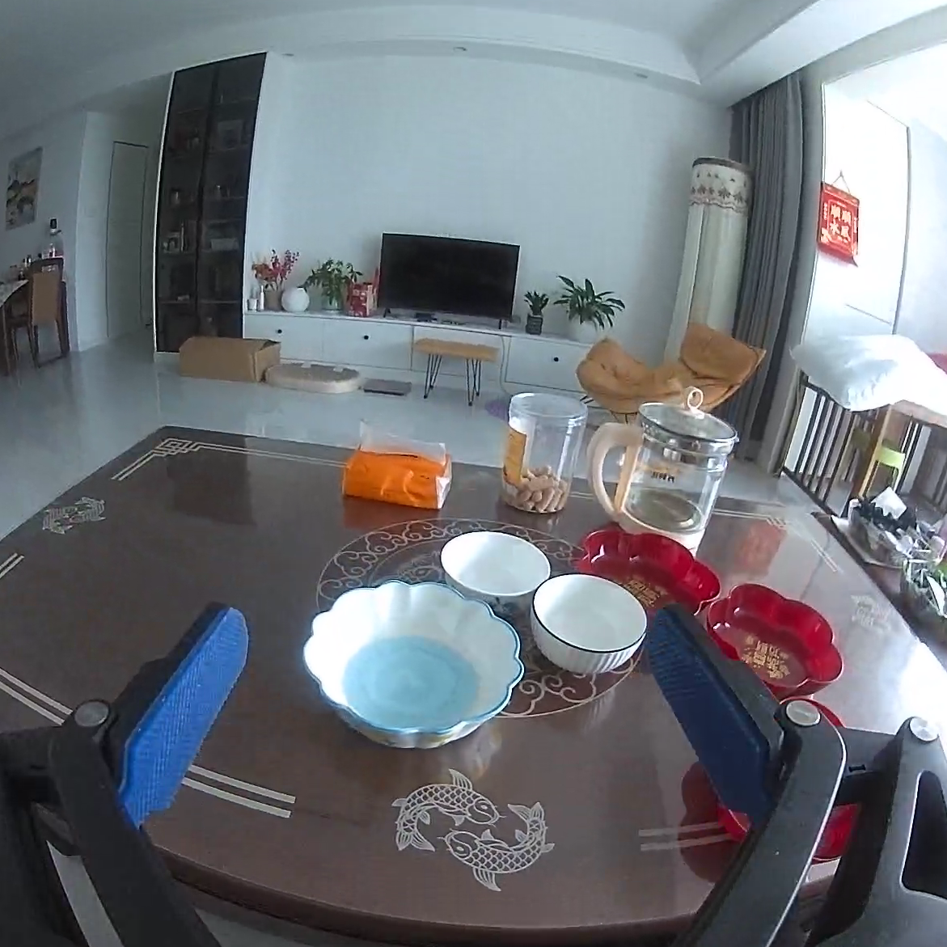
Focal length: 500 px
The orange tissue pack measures 3.6 inches across.
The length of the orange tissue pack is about 5.8 inches.
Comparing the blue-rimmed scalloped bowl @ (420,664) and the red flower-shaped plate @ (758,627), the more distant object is the red flower-shaped plate.
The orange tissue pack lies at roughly 27.6 inches from the camera.
